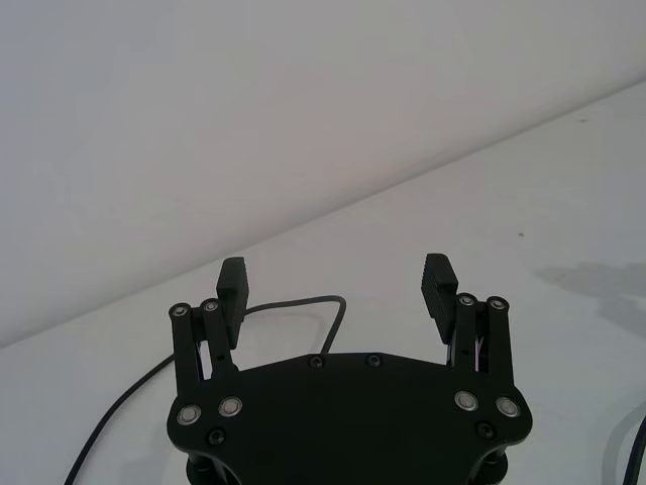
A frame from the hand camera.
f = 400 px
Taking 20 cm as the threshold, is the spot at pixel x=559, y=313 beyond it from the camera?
yep

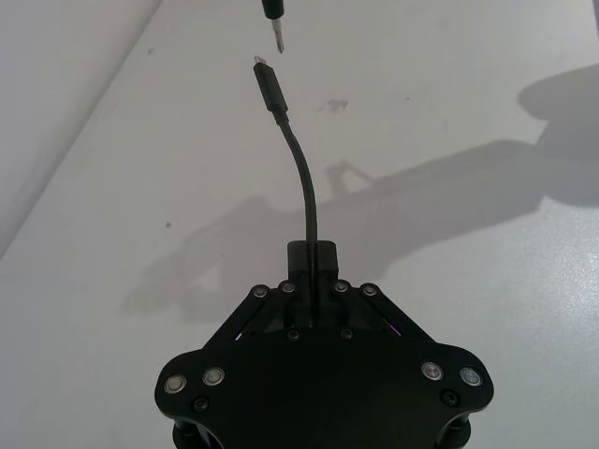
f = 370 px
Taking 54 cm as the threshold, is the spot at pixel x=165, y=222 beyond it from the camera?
nope

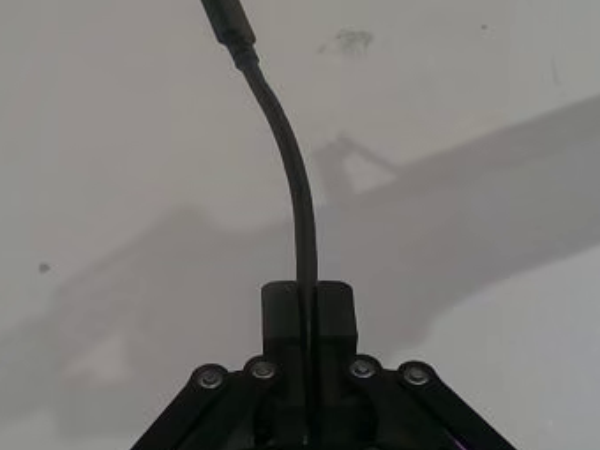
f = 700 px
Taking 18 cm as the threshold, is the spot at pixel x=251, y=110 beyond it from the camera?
yep

